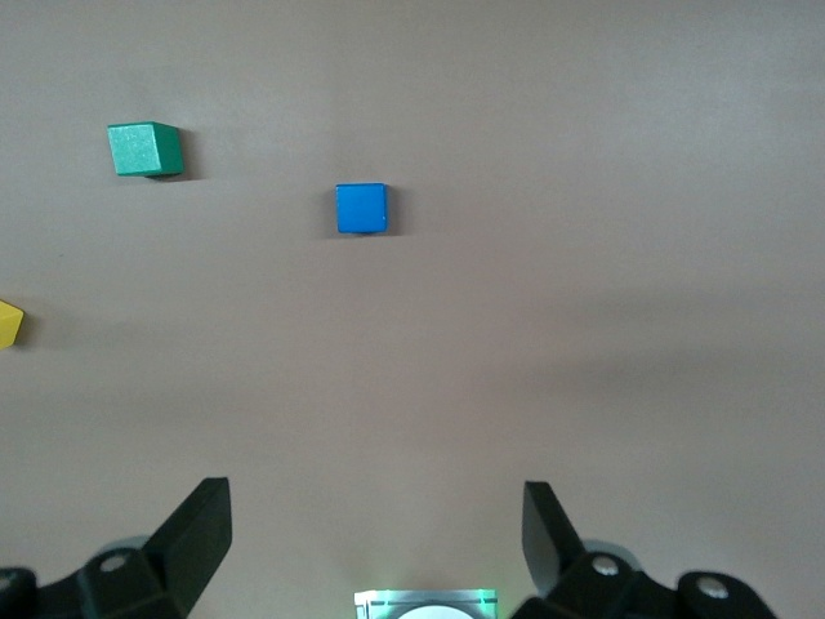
Can you tell me the distance from the gripper's fingers to the blue cube at pixel (362, 200)? (in millimeters) Number only.
385
